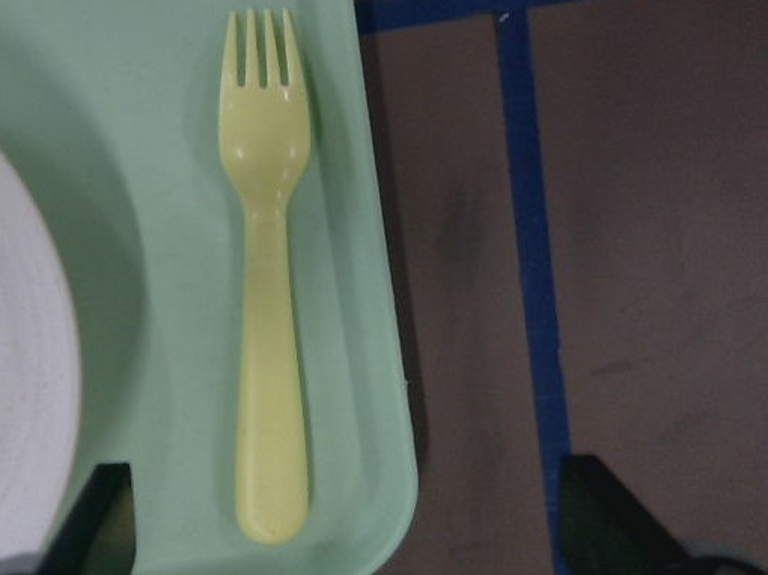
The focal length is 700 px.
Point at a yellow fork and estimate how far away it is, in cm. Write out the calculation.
Position in the image: (267, 313)
Edge pixels: (265, 9), (265, 544)
Apparent size = 544 - 9 = 535 px
Real size ≈ 16.0 cm
Depth = focal length · real size / apparent size = 700 · 16.0 / 535 = 20.9 cm
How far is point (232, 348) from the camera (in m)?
0.213
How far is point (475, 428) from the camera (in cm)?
22.0
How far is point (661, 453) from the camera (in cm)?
22.3
